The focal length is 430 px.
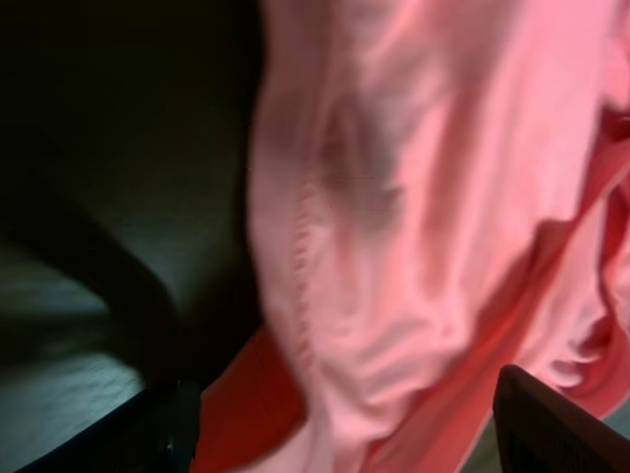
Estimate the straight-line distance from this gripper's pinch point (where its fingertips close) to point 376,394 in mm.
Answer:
58

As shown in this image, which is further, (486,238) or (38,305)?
(486,238)

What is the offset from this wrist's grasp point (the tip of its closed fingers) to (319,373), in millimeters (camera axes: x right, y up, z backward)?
(-3, -7, -33)

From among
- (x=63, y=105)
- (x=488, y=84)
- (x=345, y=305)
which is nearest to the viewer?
(x=63, y=105)

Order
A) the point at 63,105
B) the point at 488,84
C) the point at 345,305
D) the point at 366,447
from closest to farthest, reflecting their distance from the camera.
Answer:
the point at 63,105 → the point at 488,84 → the point at 345,305 → the point at 366,447

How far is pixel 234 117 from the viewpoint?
0.326 feet

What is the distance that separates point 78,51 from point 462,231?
106 mm

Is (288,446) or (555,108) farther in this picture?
(555,108)

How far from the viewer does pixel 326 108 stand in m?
0.10

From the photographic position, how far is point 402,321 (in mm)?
142

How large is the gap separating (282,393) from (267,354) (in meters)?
0.01

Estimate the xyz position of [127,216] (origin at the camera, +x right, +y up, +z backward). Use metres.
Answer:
(-0.040, 0.004, -0.094)

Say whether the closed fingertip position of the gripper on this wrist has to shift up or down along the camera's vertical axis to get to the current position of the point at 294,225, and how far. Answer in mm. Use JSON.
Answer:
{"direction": "up", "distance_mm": 37}

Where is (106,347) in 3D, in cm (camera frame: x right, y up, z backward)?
(-4.8, -2.6, -10.1)

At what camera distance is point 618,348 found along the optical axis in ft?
0.78

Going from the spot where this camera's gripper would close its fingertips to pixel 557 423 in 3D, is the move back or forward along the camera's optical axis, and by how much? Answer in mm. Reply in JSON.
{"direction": "back", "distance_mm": 29}

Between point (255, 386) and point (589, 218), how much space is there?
0.13 m

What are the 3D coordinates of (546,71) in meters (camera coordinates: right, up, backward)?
(0.061, 0.043, -0.108)

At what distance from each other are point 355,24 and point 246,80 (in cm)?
2.8

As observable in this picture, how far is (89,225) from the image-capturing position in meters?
0.09

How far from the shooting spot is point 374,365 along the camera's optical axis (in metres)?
0.14

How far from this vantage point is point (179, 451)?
9.3 cm

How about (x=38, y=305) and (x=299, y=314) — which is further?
(x=299, y=314)

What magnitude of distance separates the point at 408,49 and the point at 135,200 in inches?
2.86

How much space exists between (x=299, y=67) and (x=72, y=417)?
0.317 ft

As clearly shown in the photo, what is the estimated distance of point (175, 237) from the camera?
10.1cm

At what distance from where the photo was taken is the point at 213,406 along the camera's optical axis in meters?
0.11
